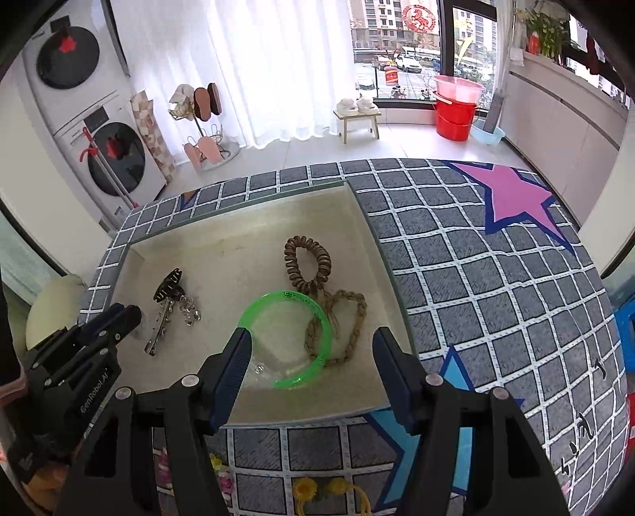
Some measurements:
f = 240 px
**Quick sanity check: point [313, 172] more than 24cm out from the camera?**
Yes.

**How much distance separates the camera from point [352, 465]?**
12.7cm.

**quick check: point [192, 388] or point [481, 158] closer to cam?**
Point [192, 388].

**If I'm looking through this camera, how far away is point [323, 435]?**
14.3cm.

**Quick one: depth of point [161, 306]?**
22.3cm.

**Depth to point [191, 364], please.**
18.4cm.

